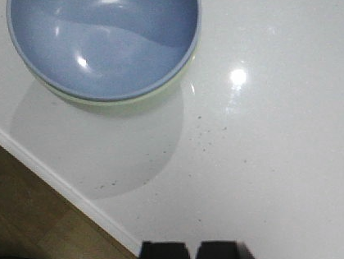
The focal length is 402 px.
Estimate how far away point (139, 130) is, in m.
0.33
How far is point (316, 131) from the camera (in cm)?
33.9
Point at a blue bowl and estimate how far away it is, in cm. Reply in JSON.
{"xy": [102, 29], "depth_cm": 34.1}
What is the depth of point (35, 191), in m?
1.09
